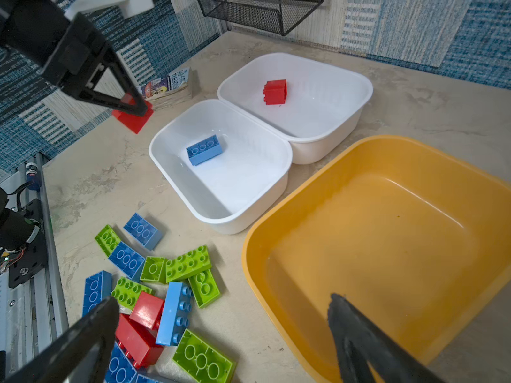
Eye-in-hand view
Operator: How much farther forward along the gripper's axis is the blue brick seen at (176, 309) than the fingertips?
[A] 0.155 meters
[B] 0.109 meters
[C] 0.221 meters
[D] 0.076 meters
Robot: B
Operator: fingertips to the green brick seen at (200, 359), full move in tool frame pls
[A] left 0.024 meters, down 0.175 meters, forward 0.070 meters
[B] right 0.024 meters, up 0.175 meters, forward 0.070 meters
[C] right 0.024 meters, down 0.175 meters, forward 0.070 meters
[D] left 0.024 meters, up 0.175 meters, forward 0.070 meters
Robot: A
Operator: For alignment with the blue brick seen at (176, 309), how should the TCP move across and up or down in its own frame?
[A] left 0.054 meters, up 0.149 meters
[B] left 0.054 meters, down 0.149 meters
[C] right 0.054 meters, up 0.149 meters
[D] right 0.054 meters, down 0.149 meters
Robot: B
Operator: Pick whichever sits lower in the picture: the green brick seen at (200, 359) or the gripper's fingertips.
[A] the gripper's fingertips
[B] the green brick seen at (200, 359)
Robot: B
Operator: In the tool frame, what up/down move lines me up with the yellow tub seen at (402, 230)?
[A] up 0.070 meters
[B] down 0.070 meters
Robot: B
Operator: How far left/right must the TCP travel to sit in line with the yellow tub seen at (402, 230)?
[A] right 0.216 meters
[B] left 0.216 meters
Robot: A
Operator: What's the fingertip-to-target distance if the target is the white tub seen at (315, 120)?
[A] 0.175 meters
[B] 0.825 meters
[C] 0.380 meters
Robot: C
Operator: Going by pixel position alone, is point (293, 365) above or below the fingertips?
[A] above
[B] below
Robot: B
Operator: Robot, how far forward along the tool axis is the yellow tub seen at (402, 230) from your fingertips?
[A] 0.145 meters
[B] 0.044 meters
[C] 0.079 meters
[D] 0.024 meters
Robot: A
